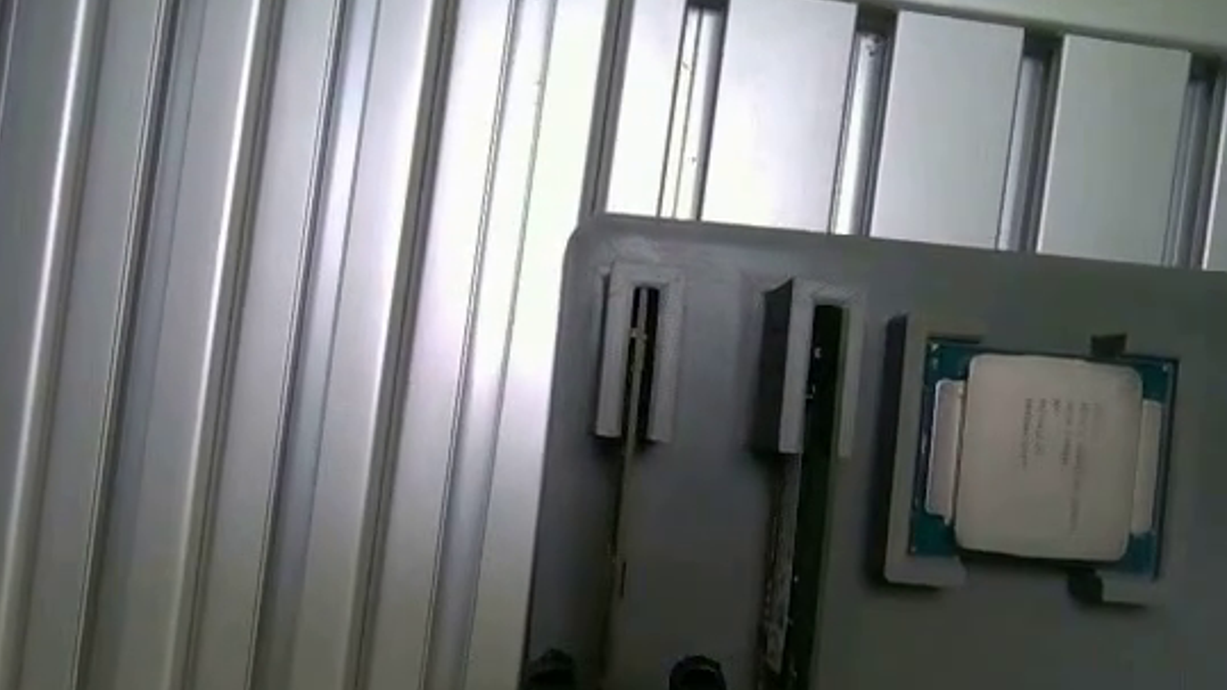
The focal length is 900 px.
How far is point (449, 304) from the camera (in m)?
0.206
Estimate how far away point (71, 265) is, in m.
0.205
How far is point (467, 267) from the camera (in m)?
0.206
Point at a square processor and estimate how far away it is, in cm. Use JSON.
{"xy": [1043, 449], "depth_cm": 18.6}
